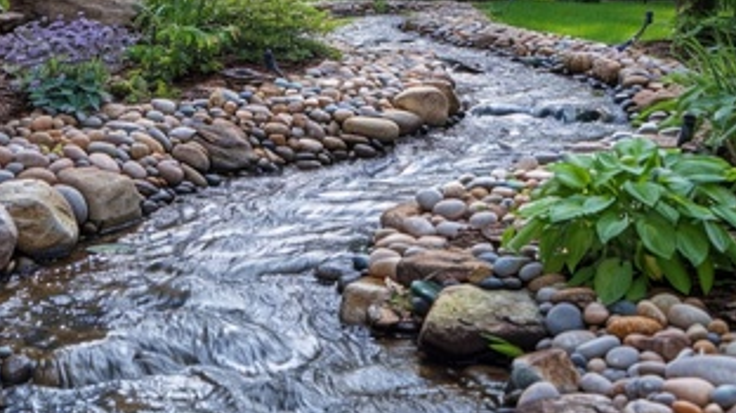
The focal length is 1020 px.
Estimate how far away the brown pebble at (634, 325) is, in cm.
307.4
